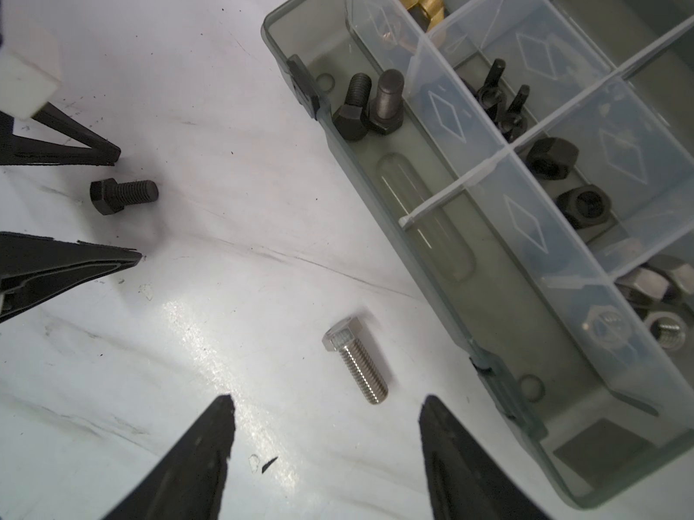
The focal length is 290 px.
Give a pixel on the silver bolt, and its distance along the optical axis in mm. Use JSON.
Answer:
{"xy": [357, 363], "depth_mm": 184}

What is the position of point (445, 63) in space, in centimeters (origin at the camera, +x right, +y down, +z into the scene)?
(5.2, -9.9, 15.9)

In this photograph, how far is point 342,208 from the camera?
0.699 ft

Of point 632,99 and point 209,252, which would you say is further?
point 209,252

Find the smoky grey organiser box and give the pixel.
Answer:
[437,270]

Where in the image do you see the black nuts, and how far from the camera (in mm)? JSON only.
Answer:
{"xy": [551, 158], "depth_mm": 185}

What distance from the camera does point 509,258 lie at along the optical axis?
202 millimetres

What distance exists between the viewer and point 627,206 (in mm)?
184

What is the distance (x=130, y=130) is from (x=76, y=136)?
0.156ft

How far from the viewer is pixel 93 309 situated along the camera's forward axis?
0.211 metres

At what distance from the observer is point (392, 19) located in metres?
0.179

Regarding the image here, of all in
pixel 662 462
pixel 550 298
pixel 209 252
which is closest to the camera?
pixel 662 462

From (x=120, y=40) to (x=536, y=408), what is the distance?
1.355 ft

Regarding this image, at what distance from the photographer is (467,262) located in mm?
203

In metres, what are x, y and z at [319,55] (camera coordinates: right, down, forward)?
(-0.022, -0.149, 0.223)

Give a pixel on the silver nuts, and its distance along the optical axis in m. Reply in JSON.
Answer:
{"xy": [661, 284], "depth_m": 0.172}

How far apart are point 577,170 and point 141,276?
31.4cm

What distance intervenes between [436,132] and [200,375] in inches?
8.95

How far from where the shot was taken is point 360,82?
0.655 ft

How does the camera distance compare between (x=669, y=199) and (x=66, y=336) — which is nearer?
(x=669, y=199)

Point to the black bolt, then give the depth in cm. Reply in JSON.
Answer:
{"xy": [122, 195], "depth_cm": 20.1}

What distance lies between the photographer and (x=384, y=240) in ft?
0.687
